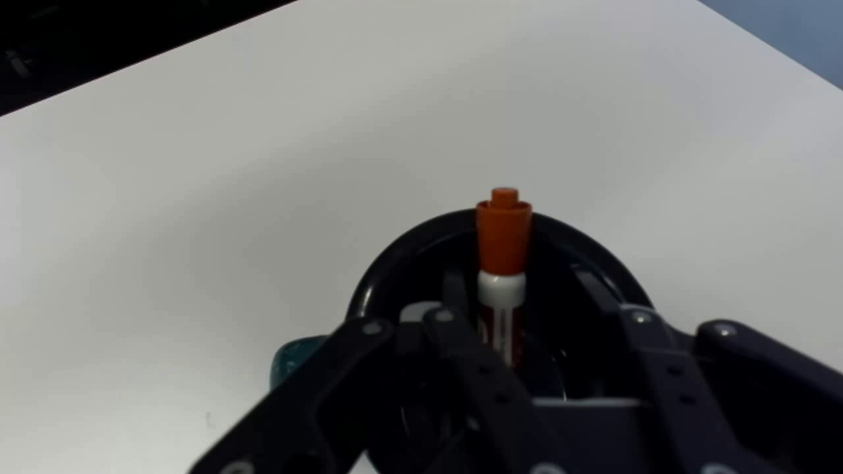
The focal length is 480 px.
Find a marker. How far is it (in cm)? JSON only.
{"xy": [504, 212], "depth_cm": 15.3}
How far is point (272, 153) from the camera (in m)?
0.307
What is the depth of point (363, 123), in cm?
32.0
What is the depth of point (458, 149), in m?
0.309
